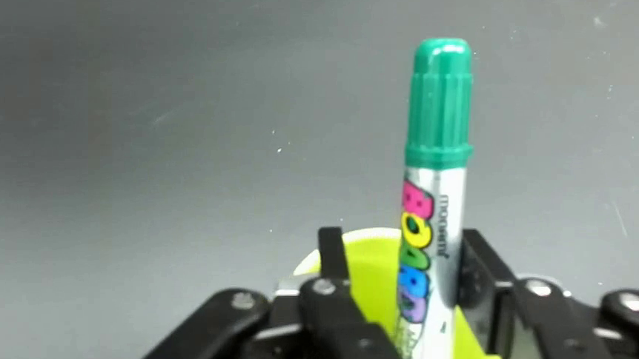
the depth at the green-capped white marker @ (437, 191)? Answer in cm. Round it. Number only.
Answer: 15
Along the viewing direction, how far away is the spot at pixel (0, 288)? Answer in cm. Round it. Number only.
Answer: 24
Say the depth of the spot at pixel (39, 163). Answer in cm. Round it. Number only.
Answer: 27
